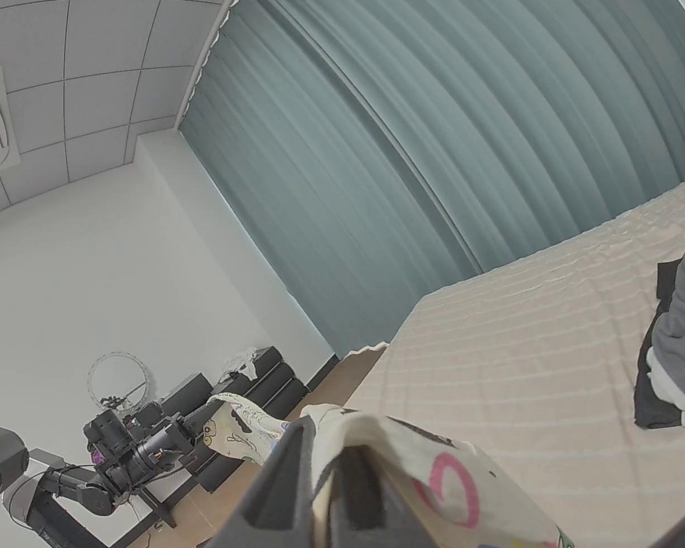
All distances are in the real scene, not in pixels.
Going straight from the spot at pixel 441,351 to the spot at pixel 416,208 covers 0.92 m.
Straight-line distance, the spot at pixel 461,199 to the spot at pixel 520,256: 0.46 m.
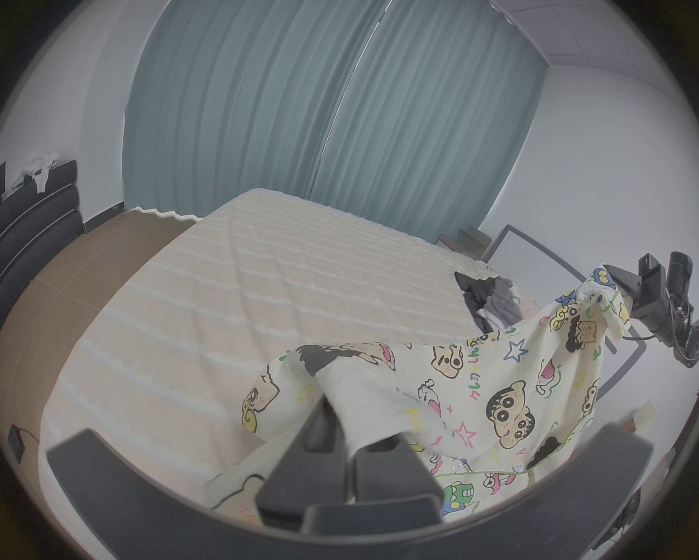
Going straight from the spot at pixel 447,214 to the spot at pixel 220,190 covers 1.92 m.
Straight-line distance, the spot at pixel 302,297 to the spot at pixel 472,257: 1.80 m.
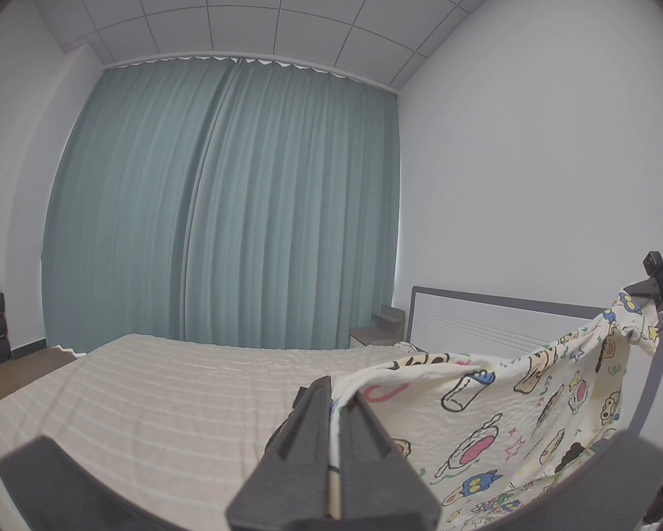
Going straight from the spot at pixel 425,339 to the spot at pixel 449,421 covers 1.39 m.
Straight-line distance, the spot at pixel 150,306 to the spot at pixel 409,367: 1.82 m.
